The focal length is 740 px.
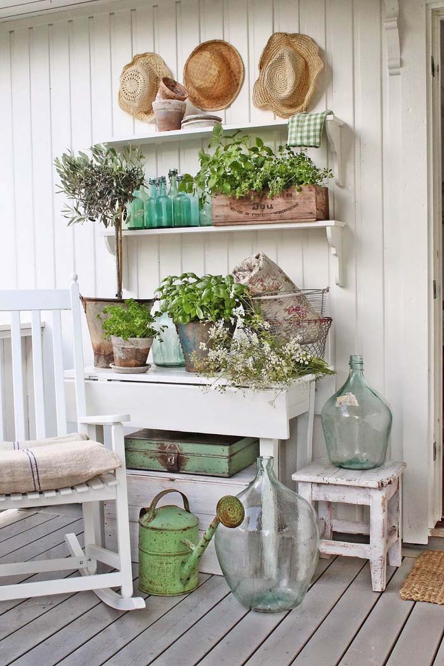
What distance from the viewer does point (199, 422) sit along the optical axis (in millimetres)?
2688

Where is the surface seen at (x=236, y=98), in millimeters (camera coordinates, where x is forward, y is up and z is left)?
(3061, 972, -59)

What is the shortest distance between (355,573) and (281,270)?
1.13 m

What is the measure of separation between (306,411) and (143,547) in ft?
2.68

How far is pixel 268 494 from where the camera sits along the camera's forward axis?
7.63ft

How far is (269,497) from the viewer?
2.32 metres

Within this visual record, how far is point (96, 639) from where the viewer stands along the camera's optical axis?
2176mm

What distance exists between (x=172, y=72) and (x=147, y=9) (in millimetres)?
311

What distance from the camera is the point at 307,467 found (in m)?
2.71

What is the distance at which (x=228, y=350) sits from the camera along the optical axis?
2703mm

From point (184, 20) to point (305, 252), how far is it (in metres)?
1.13

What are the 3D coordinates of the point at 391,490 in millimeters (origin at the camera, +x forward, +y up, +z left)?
(2607, -557, -597)

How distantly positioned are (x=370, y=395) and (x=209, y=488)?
2.21ft

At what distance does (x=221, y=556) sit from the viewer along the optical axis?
2.35 metres

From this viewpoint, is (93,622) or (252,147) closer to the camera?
(93,622)

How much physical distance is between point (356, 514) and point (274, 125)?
5.19 feet

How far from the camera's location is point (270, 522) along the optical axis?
230 centimetres

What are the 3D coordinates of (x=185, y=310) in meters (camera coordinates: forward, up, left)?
(2.66, 0.08, 0.13)

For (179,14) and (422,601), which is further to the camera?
(179,14)

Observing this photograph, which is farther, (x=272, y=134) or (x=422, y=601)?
(x=272, y=134)

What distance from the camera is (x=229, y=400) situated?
8.65 ft
